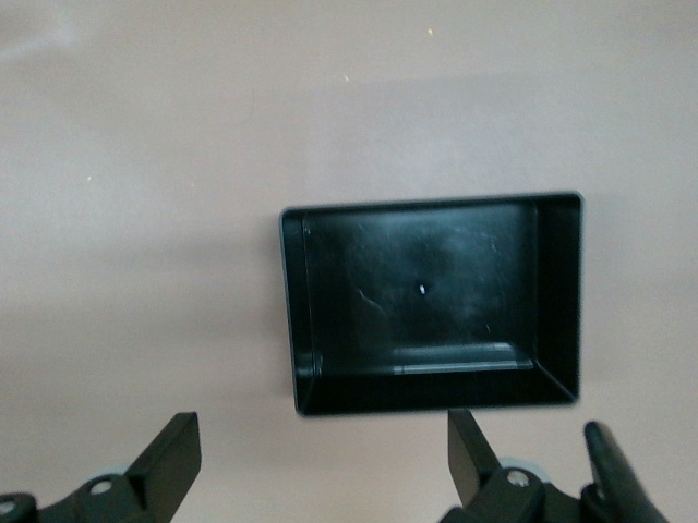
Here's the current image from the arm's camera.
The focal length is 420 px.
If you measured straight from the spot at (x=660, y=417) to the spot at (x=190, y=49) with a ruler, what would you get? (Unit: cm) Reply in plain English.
My estimate is 78.7 centimetres.

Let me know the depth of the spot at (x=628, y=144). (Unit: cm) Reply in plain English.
About 52.0 centimetres from the camera.

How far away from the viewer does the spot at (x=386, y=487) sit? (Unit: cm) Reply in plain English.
I'd say 60.2 centimetres.

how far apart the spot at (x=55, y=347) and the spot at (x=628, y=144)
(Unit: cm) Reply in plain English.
roughly 81.3 centimetres

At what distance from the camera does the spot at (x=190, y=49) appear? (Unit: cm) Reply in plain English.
That's 52.7 centimetres.

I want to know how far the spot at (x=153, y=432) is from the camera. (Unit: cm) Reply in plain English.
I'd estimate 60.4 centimetres.

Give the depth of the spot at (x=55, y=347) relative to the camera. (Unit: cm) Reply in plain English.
It's 59.2 centimetres away.

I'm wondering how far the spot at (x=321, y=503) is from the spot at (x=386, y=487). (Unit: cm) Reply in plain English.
Roughly 9.9 centimetres.

